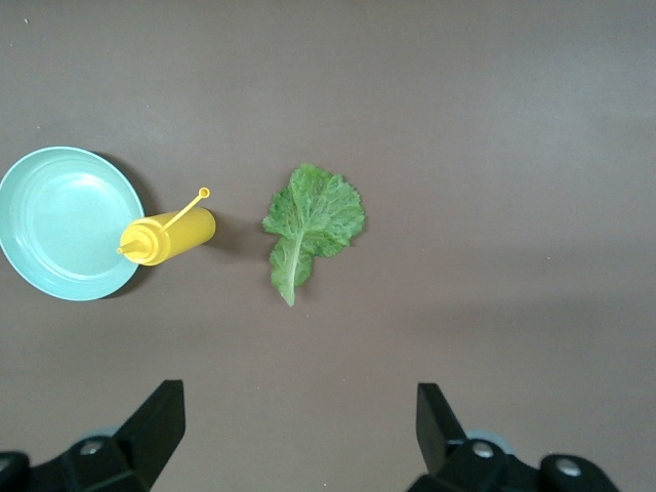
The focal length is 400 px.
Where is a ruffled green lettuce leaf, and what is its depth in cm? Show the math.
Position in the image: (311, 226)
Opposite edges: (269, 263), (346, 182)
Size in the image = sqrt((346 - 269)**2 + (263 - 182)**2) = 112 px
Real size ~ 14.2 cm
Distance from the camera = focal length * real size / size in the image = 400 * 14.2 / 112 = 50.7 cm
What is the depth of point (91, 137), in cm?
50.7
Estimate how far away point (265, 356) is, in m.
0.550
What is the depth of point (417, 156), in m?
0.493
